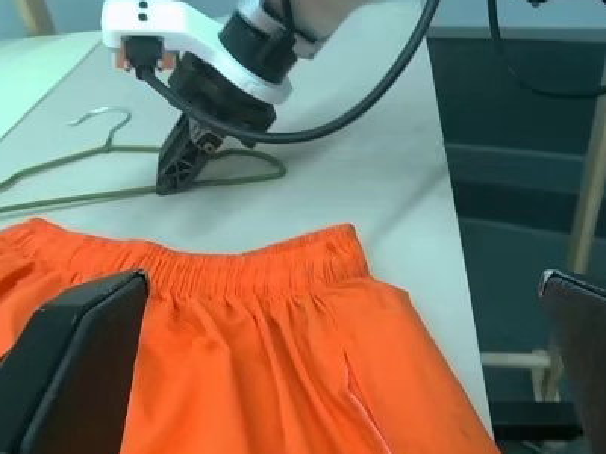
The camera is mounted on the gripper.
Along the optical axis, what's the offset from the spot at pixel 61,416 to the spot at pixel 341,147 in cm? Answer in JSON.
Answer: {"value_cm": 37.3}
Depth reading at the spot at pixel 146,236 in cm? Answer in JSON.
Answer: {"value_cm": 37.8}
What's the length of the vector from the spot at pixel 332,362 to the spot at pixel 96,120 in cm? Answer in JSON.
Answer: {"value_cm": 38.3}
Depth check: which is nearer the camera, the spot at pixel 109,445 or the spot at pixel 96,120? Answer in JSON.
Answer: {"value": "spot at pixel 109,445"}
Is the spot at pixel 226,32 set back farther from the camera than the spot at pixel 332,362? Answer in JSON.
Answer: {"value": true}
